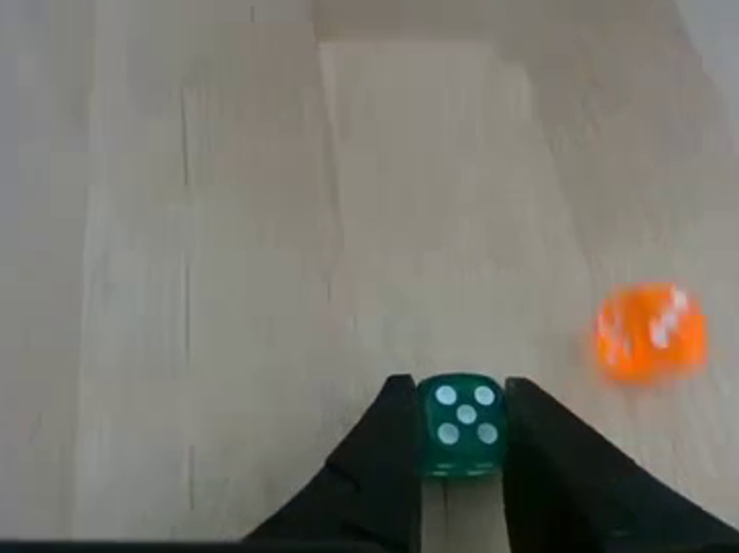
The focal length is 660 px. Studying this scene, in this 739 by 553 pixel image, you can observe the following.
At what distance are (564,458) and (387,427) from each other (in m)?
0.02

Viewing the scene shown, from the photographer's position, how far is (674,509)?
6.4cm

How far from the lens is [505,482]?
89mm

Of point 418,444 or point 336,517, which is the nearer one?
point 336,517

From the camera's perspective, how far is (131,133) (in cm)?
13.8

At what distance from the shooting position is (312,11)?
157 millimetres

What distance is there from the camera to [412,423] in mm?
88

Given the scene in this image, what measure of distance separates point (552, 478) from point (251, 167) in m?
0.09

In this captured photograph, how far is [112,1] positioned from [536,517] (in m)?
0.14

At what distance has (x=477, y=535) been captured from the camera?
0.11m

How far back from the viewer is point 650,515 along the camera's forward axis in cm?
6.3

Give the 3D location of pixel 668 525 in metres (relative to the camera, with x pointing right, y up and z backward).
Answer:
(0.028, -0.023, -0.060)

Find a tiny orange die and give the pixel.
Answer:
(650, 332)

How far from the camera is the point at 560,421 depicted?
87 mm

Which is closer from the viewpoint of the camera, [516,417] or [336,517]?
[336,517]

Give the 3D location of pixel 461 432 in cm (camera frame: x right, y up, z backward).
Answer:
(1.4, -2.3, -9.8)

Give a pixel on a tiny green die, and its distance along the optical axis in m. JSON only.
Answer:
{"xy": [461, 425], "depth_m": 0.098}

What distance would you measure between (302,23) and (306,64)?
0.038 feet

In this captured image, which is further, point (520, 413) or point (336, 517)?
point (520, 413)
